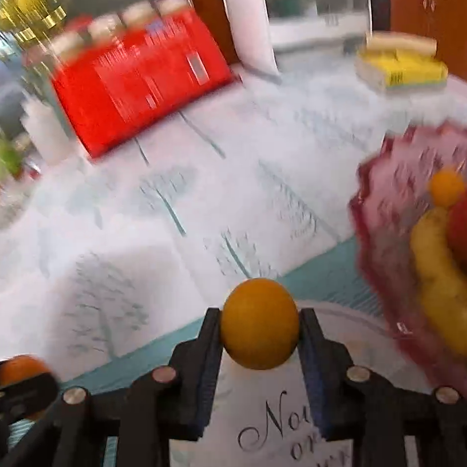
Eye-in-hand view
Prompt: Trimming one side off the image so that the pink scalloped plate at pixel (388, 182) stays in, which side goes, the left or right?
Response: Left

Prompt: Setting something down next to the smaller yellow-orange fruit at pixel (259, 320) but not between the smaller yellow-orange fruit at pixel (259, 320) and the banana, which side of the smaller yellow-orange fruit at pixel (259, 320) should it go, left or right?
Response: Left

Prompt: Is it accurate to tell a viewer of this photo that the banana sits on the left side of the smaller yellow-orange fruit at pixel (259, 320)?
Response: No

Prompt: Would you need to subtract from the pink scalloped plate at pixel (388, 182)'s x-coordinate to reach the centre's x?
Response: Yes

